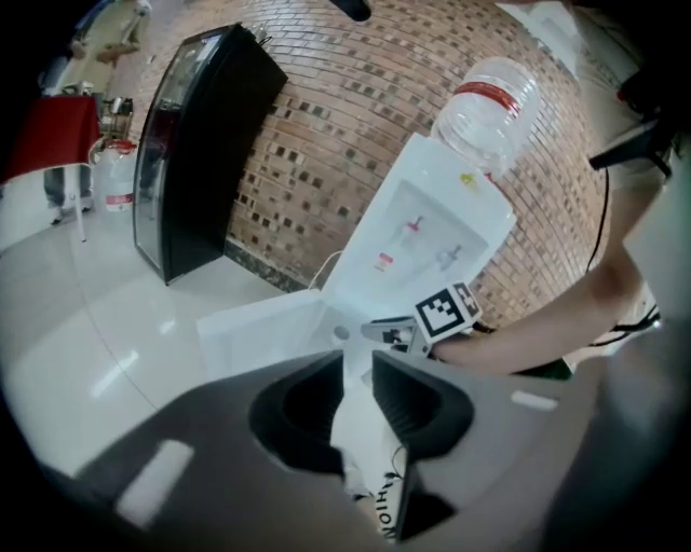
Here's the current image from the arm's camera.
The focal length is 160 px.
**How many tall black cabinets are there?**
There is one tall black cabinet.

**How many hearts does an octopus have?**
An octopus has three hearts.

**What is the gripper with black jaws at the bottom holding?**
It doesn't appear to be holding anything.

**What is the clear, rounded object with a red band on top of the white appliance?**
a large water bottle

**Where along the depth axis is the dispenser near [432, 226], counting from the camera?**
Approximately 0.306 m.

